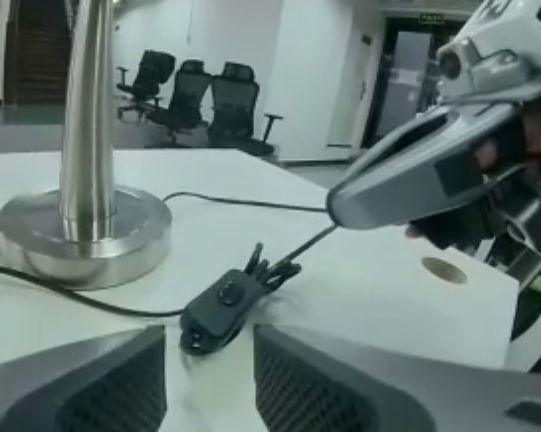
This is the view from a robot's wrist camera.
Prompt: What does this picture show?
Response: It shows your gripper's jaws near a black cable with an inline switch on a white table, beside a metal stand and another robotic gripper, with office chairs in the background.

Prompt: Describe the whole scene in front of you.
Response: A white tabletop holds a shiny metal stand with a round base and a black cable that has a dark inline switch and a bundled section. Your gripper's two dark jaws reach in from the bottom edge, and another robotic gripper comes in from the right, by the cable. Behind the table are several black office chairs, pale walls and a dark doorway with a green sign above it.

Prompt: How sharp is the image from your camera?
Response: Slightly soft and grainy.

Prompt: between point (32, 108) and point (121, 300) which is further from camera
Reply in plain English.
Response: Point (32, 108), it's more distant.

